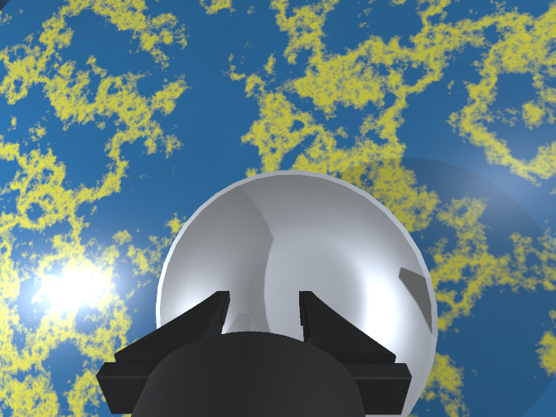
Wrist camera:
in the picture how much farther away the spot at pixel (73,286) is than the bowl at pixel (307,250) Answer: About 41 mm.
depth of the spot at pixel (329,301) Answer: About 199 mm.
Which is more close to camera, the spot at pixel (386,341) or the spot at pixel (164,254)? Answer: The spot at pixel (386,341).
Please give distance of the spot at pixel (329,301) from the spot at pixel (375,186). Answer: About 92 mm.
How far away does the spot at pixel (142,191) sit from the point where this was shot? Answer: About 251 mm.
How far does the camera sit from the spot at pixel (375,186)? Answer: About 210 mm.
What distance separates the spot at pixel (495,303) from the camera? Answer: About 181 mm.
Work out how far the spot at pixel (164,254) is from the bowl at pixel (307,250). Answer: About 121 mm.
